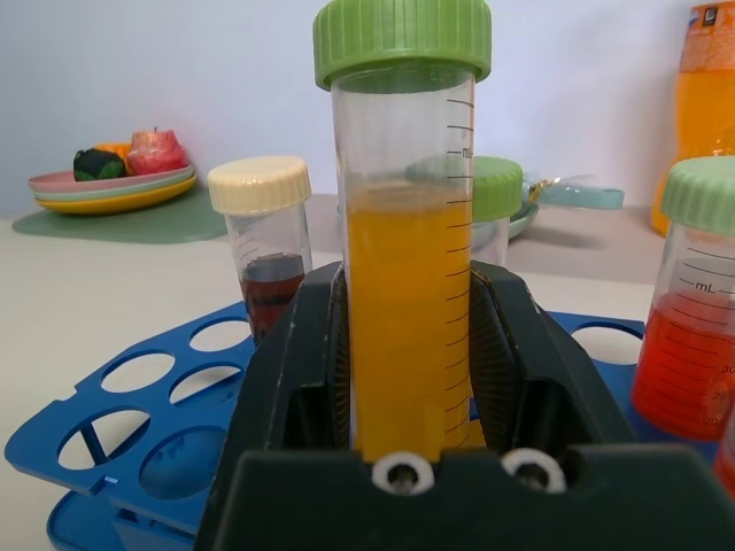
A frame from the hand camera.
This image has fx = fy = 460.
I want to know how far the upright yellow tube at (410, 311) is from pixel (462, 327). (Unit: cm) Tell me briefly. Answer: Just about 1.3 centimeters.
Depth-wise, pixel (453, 413) or pixel (602, 29): which comes first? Tell me briefly. Answer: Pixel (453, 413) is nearer the lens.
Report the point-to-point distance between pixel (164, 334) and pixel (453, 413). (Unit: cm) Tell me briefly. Answer: Roughly 14.3 centimeters.
Tell me the distance from the camera to the upright yellow tube at (410, 311). (Unit: cm) Tell me briefly. Answer: Roughly 8.5 centimeters from the viewpoint.
